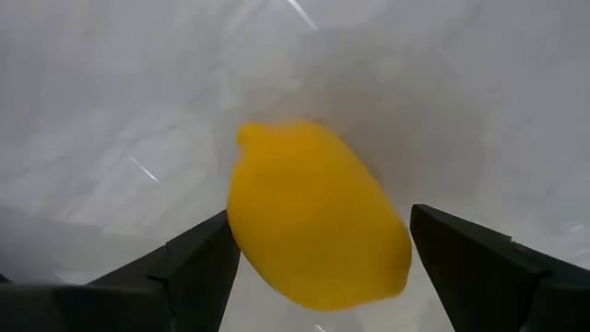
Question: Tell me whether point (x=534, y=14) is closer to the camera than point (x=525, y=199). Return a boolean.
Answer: true

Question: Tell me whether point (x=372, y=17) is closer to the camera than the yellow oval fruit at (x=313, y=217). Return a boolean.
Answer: false

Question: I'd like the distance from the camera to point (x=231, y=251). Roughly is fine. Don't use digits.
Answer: ten centimetres

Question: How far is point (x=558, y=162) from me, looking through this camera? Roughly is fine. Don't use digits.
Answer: eleven centimetres

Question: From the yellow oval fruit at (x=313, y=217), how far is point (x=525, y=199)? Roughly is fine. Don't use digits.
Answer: ten centimetres

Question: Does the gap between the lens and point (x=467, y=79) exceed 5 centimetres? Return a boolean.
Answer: true

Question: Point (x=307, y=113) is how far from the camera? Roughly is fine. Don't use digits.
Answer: twelve centimetres

